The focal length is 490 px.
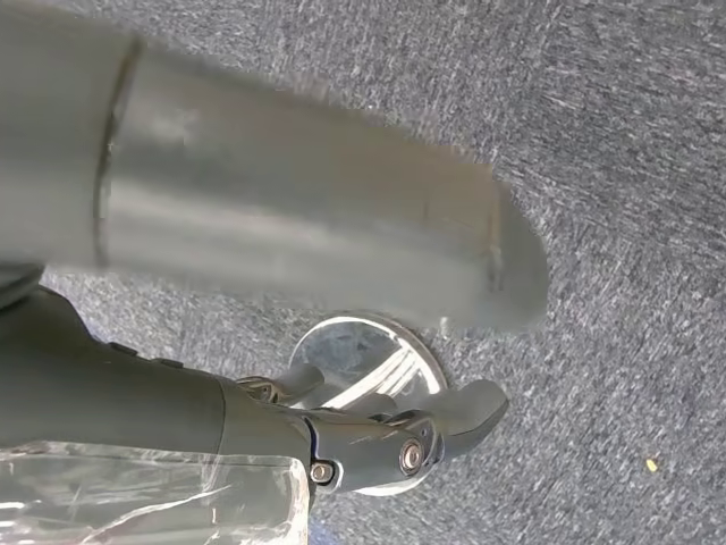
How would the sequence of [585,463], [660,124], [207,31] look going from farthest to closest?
[207,31] > [585,463] > [660,124]

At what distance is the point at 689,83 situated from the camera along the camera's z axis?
1.819 feet

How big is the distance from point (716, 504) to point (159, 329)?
1.048 meters

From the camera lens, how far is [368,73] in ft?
2.494

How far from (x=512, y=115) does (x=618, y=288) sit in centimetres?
27.1

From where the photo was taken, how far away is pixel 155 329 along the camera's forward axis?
1.107 m

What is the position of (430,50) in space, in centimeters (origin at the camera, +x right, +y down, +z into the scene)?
(9.8, -32.0, 70.4)

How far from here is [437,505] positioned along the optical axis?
0.813 metres

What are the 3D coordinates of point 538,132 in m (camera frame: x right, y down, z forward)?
(0.235, -0.187, 0.648)

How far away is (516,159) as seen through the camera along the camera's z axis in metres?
0.667

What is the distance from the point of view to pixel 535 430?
0.709 m

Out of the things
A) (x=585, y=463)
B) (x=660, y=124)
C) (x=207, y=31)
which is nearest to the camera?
(x=660, y=124)

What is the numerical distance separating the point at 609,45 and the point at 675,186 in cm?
18.9

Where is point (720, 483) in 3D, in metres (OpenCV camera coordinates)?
(0.451, 0.265, 0.596)

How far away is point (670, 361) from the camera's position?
60.5 centimetres

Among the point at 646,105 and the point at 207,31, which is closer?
the point at 646,105

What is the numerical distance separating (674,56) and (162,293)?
3.266ft

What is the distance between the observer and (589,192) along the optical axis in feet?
2.057

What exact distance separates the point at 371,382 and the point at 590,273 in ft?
1.250

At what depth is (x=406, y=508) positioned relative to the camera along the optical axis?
0.844 meters

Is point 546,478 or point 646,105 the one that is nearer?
point 646,105

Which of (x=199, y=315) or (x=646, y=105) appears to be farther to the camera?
(x=199, y=315)

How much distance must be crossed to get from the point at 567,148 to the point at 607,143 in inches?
1.86
